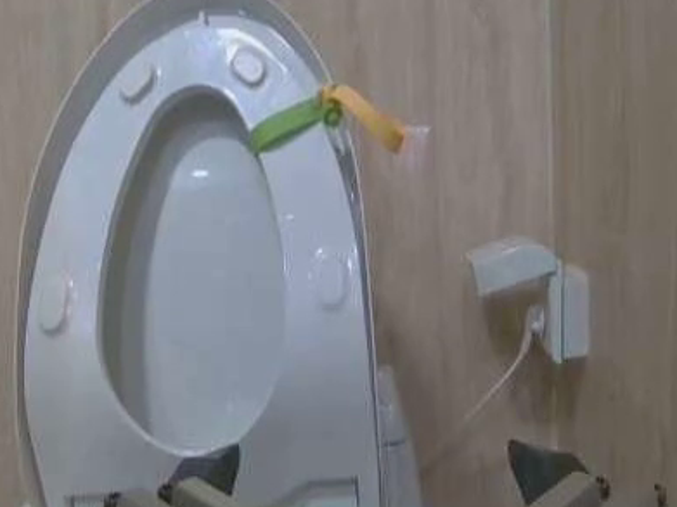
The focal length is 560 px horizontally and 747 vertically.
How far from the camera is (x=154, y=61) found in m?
0.651

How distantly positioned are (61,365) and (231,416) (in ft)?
0.596

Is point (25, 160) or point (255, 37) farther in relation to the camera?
point (25, 160)

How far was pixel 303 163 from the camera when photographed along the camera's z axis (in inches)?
23.82

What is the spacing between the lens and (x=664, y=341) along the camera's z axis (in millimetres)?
564

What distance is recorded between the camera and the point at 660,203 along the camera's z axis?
1.849ft

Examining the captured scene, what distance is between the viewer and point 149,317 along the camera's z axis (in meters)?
0.648

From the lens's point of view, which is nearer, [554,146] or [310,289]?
[310,289]

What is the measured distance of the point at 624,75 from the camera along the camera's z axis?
63.5 cm

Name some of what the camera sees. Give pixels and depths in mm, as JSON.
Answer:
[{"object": "raised lid", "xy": [189, 289], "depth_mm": 653}]

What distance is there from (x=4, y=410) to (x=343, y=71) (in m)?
0.719

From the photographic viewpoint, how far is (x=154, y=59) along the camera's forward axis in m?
0.653

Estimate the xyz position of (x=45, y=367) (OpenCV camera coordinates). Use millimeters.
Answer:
(-307, 90, 591)

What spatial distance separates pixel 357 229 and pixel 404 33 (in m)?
0.410

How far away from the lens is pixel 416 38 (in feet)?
2.956

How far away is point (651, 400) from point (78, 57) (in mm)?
904

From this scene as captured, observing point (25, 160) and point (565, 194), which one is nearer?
point (565, 194)

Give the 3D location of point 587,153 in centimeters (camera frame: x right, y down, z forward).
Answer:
(33.5, -10.1, 74.9)
